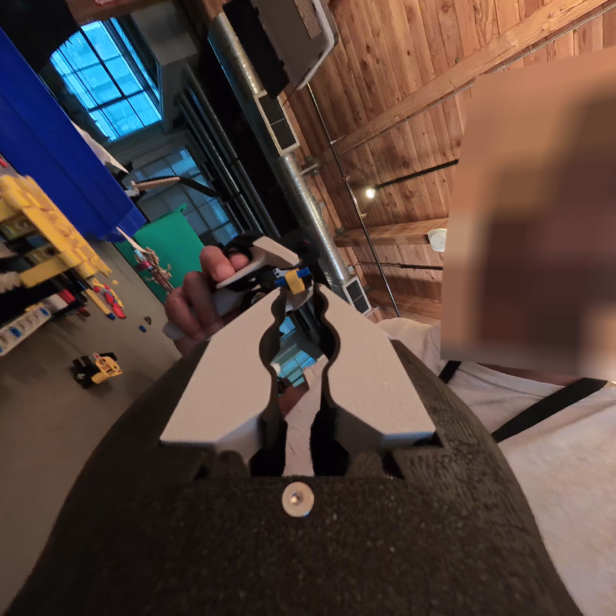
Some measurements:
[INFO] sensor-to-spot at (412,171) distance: 3.1 metres
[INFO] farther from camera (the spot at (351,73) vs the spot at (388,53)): the spot at (351,73)
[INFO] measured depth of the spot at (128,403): 0.2 metres
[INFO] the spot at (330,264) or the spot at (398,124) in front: the spot at (398,124)
